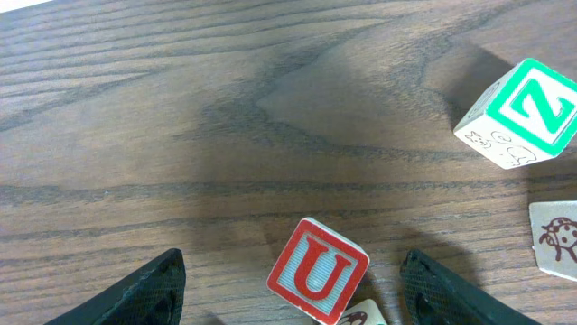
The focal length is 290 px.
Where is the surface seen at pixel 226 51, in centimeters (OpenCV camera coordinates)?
(-3.5, -6.3, 16.4)

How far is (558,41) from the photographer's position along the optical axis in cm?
14.2

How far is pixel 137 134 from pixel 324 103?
0.10 metres

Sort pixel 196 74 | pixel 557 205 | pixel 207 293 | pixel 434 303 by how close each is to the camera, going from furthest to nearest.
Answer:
pixel 196 74 > pixel 207 293 > pixel 557 205 > pixel 434 303

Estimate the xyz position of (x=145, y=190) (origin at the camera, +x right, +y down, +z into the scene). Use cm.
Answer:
(-7.6, 1.5, 15.6)

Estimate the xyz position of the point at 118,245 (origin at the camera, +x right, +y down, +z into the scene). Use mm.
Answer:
(-89, 43, 153)

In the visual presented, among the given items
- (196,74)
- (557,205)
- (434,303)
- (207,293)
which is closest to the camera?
(434,303)

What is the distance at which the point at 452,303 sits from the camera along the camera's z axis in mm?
67

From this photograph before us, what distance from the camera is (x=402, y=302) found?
132mm

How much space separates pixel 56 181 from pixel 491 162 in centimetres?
22.8

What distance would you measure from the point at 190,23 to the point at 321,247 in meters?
0.15

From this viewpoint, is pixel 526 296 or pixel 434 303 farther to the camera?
pixel 526 296

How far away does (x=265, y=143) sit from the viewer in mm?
152

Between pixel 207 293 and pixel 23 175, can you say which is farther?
pixel 23 175

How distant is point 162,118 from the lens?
0.16 m

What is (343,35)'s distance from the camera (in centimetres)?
15.7

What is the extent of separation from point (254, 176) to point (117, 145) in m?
0.08

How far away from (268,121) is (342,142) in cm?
4.0

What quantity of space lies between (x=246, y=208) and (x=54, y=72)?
0.477 ft

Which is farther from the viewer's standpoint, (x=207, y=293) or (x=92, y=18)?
(x=92, y=18)

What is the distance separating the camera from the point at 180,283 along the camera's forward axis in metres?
0.10

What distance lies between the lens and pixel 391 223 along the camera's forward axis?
13.8 cm

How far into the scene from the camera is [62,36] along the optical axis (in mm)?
180
